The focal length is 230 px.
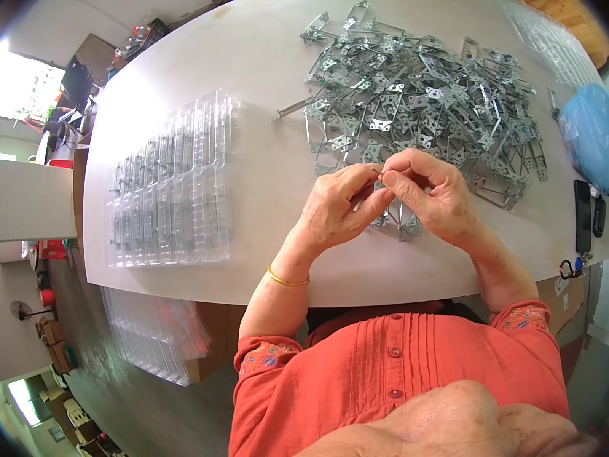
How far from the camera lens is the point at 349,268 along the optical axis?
1.243 ft

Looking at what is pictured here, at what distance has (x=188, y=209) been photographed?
1.372 feet

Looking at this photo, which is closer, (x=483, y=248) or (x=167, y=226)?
(x=483, y=248)

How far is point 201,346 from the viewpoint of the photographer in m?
0.653

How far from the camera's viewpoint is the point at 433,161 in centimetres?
20.2

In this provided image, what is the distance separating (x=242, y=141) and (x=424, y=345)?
458 mm

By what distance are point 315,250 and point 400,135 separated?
22.9 centimetres

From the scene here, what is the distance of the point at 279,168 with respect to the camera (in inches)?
15.93

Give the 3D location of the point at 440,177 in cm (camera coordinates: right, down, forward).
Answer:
(13.7, -5.3, 20.3)

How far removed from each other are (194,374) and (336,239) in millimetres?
906

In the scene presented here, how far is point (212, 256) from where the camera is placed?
0.405 m

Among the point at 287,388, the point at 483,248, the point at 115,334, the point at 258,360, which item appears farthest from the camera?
the point at 115,334

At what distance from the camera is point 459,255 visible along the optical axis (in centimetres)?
33.2

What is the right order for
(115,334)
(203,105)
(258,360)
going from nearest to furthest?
(258,360) → (203,105) → (115,334)

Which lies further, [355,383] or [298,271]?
[298,271]

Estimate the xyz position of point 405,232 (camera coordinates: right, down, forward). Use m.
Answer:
(0.155, 0.006, 0.335)

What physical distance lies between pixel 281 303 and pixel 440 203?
0.256 metres

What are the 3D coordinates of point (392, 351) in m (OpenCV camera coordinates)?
(0.107, 0.150, 0.243)

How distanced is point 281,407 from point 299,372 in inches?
2.32

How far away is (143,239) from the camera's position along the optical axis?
45.0 centimetres

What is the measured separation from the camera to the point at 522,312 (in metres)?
0.210

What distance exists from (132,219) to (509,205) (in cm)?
80.6

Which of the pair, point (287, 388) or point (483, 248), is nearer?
point (483, 248)
